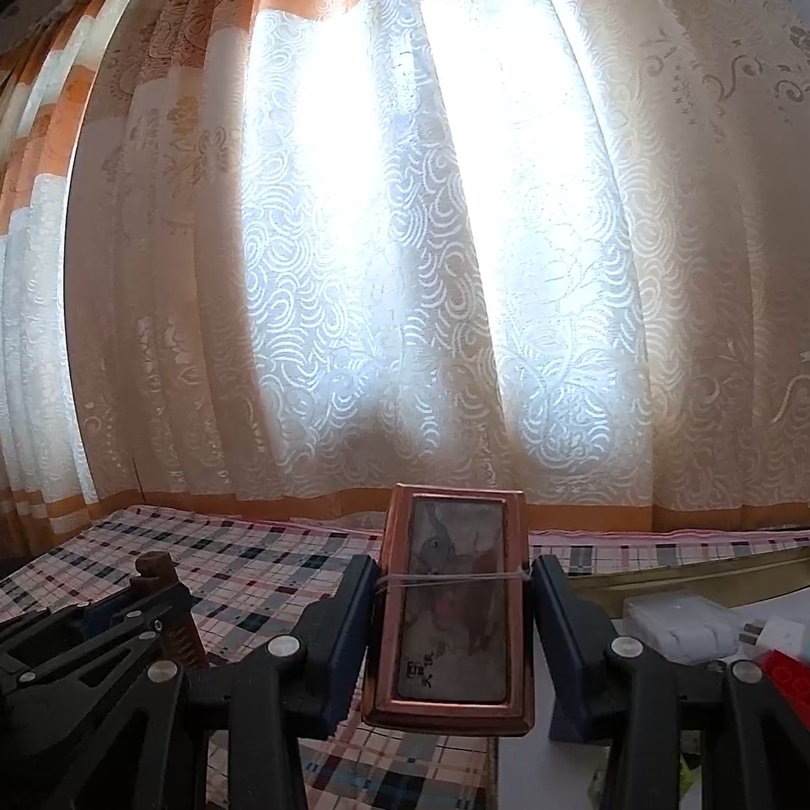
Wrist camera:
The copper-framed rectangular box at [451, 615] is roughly 40 millimetres across.
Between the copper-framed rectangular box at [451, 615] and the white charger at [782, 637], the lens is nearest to the copper-framed rectangular box.
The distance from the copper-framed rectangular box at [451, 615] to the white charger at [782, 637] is 238 millimetres.
